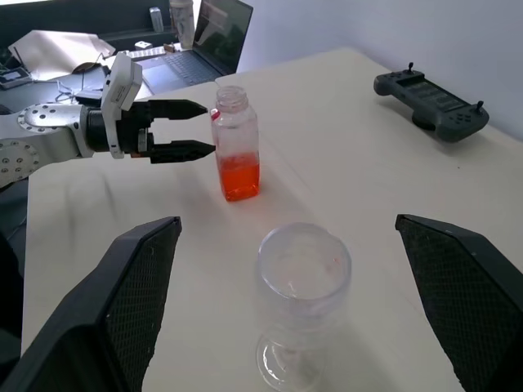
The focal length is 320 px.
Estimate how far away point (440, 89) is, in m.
0.59
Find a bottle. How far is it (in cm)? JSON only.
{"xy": [233, 118], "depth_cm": 38.8}
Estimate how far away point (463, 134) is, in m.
0.51
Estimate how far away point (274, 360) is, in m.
0.31
